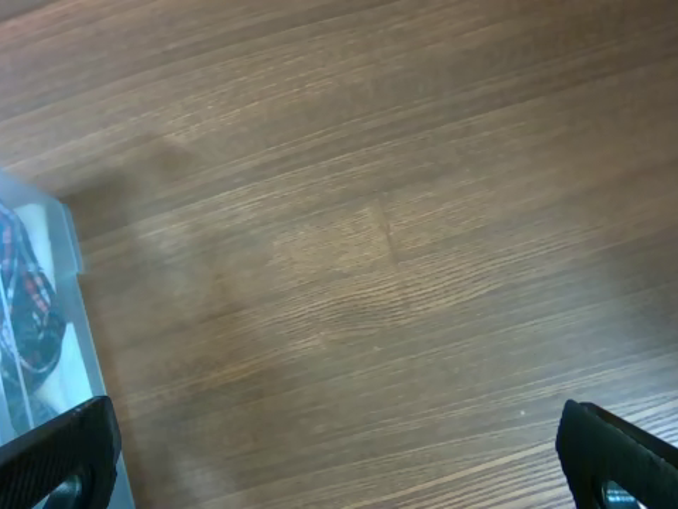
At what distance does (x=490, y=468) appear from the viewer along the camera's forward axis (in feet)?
1.122

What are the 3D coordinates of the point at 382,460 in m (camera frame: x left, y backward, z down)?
(-0.033, -0.351, 0.158)

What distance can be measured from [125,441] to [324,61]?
0.359 m

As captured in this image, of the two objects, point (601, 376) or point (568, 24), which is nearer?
point (601, 376)

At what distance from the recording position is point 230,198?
15.40 inches

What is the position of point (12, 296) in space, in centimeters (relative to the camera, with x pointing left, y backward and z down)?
(21.9, -30.9, 2.8)

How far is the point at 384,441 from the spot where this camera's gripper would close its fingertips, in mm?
282

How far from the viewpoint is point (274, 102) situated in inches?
15.72

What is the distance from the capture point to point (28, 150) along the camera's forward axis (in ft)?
1.364

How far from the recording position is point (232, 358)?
14.67 inches

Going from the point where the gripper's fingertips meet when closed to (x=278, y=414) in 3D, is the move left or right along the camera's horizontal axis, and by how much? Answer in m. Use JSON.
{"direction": "left", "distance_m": 0.049}

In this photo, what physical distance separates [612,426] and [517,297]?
294mm

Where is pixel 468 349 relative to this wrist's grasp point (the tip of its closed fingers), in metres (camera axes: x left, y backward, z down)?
(-0.099, -0.260, 0.040)

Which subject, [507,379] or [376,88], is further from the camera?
[376,88]

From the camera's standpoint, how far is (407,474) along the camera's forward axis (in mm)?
347

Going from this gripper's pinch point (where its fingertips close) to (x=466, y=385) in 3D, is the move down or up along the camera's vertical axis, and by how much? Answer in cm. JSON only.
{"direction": "down", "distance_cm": 6.7}

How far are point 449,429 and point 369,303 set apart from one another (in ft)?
0.374

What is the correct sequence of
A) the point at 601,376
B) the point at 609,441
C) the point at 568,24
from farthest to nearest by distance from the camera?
the point at 568,24 → the point at 601,376 → the point at 609,441

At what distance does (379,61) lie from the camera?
0.395 metres

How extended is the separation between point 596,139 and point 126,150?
400 millimetres

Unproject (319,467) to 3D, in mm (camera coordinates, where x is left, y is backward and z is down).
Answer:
(15, -354, 165)

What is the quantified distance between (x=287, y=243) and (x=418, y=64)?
0.191 metres

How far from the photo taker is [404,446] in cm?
35.1

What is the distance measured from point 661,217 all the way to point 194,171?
1.264ft

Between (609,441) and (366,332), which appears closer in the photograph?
(609,441)

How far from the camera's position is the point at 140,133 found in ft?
1.337

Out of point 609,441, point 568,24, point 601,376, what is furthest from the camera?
point 568,24
